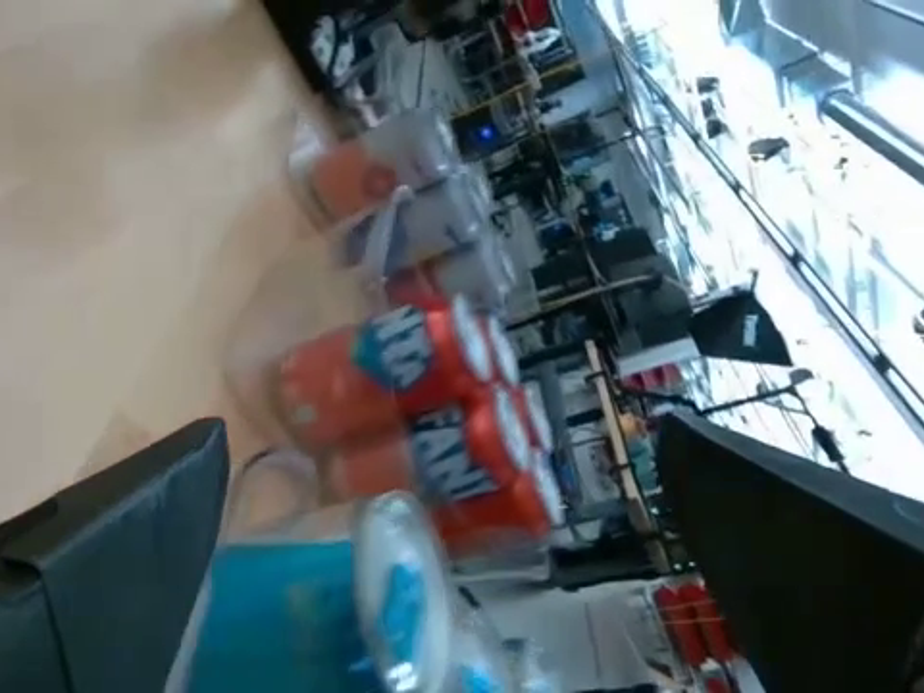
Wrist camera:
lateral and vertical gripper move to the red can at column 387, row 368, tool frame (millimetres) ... 5 to the left, then 89 down
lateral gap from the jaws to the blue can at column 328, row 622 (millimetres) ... 22 to the left
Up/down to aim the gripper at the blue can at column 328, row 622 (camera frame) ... down
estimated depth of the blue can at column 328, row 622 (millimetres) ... 142
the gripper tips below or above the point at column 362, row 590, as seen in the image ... above
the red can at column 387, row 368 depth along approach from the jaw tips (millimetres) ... 248
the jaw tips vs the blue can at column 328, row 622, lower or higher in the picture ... higher
